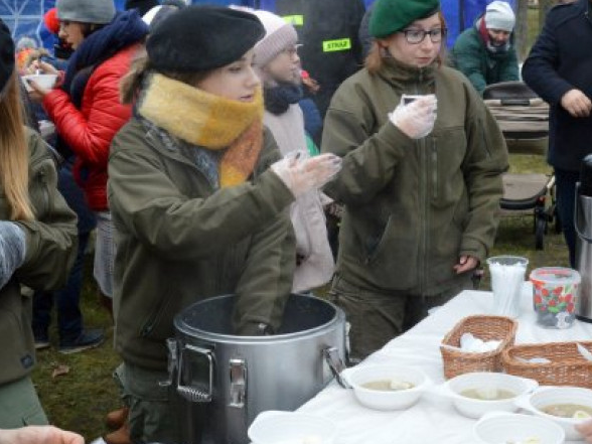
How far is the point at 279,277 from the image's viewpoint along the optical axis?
2.63m

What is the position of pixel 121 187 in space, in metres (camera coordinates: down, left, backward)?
(-0.10, 0.49, -2.54)

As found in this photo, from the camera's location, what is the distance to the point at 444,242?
335cm

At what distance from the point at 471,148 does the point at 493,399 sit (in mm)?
1442

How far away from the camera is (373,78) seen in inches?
136

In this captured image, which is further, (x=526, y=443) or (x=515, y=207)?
(x=515, y=207)

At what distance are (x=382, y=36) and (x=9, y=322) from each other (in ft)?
5.67

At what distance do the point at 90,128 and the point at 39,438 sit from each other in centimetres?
291

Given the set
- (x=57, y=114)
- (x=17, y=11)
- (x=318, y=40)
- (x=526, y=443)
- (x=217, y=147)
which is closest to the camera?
(x=526, y=443)

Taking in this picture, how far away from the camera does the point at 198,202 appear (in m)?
2.46

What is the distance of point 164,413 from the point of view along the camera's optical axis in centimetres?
274

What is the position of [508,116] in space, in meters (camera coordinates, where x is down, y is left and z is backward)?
(-0.83, -1.68, -7.09)

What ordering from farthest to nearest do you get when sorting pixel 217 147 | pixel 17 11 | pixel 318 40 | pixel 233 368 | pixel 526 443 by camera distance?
pixel 17 11
pixel 318 40
pixel 217 147
pixel 233 368
pixel 526 443

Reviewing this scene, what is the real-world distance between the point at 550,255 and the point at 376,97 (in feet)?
12.6

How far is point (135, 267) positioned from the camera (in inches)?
105

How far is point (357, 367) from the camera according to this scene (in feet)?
7.62

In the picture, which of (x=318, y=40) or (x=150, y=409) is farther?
(x=318, y=40)

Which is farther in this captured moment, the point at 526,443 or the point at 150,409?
the point at 150,409

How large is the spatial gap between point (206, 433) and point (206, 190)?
71 centimetres

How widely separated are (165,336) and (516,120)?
4965mm

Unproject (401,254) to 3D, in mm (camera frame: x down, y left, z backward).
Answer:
(118, -387, -3318)

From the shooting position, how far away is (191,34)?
8.40 ft

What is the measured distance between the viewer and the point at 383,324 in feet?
11.3
